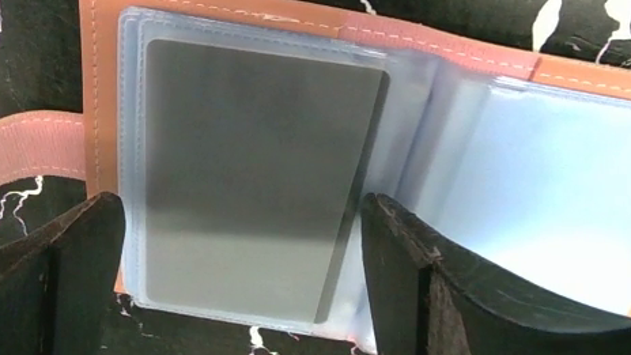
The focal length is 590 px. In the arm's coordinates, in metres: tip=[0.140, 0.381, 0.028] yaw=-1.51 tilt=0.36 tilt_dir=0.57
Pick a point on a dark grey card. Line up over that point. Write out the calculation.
Dark grey card: pixel (261, 120)
Spot straight below the gripper: (239, 201)
Gap right in the picture ≈ 0.006 m
Gap up in the picture ≈ 0.025 m
Picture right, in the arm's axes = (cos(yaw), sin(yaw)) = (cos(-1.51), sin(-1.51)) = (0.061, -0.998)
Picture up, in the arm's axes = (-sin(yaw), cos(yaw)) = (0.998, 0.061)
Move = gap right × picture right + gap up × picture up = 0.006 × (0.061, -0.998) + 0.025 × (0.998, 0.061) = (0.025, -0.004) m
New position = tip + move = (0.140, 0.381) + (0.025, -0.004) = (0.165, 0.377) m
Distance to move = √(0.025² + (-0.004)²) = 0.025 m
Lined up before moving (within 0.02 m)? 0.025 ≥ 0.02, so no
